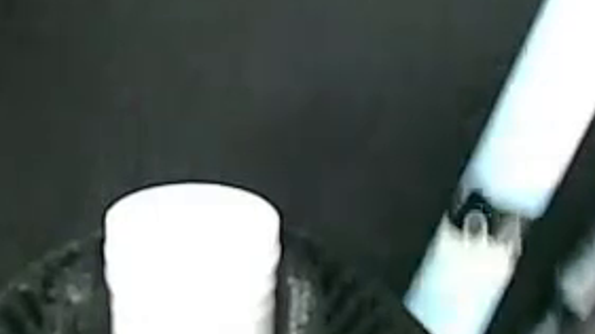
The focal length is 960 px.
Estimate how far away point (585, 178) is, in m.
0.140
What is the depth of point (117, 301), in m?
0.123
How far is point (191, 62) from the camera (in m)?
0.134
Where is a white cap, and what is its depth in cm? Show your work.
Location: (191, 248)
Edge pixels: (111, 303), (272, 303)
Span in the image = 272 - 111 = 161 px
Real span ≈ 2.1 cm
Distance = focal length × real span / span in the image = 960 × 2.1 / 161 = 12.5 cm
